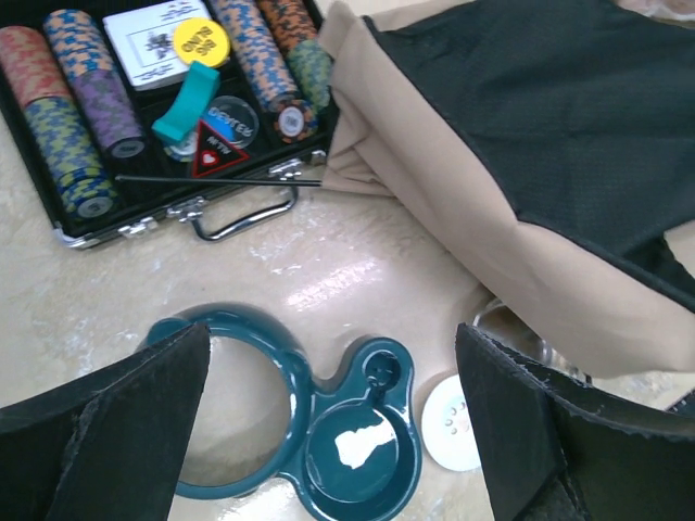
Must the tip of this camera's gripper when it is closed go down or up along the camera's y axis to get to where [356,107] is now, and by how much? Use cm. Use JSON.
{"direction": "up", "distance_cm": 15.2}

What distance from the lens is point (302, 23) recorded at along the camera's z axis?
1.321ft

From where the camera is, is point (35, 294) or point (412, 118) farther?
point (35, 294)

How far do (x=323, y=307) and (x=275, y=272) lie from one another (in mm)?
56

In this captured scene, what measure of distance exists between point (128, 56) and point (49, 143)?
0.11 metres

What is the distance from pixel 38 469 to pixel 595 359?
398 mm

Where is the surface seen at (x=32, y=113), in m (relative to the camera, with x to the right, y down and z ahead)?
(-0.263, -0.123, 0.341)

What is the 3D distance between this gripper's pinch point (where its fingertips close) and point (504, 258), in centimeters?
22.6

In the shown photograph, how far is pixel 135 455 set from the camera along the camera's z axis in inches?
3.78

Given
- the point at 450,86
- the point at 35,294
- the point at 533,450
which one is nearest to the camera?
the point at 533,450

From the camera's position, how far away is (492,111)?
1.388 ft

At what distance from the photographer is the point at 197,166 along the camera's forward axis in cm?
38.7

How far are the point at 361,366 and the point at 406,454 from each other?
0.09m

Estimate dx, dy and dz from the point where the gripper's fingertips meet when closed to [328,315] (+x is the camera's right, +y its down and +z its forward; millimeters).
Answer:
(-17, 25, 260)

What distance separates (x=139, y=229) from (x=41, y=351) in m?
0.13

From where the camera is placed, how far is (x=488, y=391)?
0.12 metres

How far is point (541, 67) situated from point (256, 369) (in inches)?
16.09

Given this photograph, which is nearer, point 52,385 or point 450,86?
point 52,385

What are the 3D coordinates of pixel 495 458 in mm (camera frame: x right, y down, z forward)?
(37, 50, 109)

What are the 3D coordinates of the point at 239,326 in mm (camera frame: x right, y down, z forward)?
(-87, 47, 321)

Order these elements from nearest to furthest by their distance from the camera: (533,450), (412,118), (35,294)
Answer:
(533,450) < (412,118) < (35,294)

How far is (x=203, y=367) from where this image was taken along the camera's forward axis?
0.461 ft

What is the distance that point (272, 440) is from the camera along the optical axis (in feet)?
1.24

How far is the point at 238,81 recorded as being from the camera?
1.332ft

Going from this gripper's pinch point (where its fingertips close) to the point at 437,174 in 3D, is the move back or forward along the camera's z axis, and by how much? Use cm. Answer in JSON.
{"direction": "forward", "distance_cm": 17.8}

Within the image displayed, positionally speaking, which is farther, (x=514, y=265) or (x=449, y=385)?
(x=449, y=385)

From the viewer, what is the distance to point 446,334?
16.88 inches
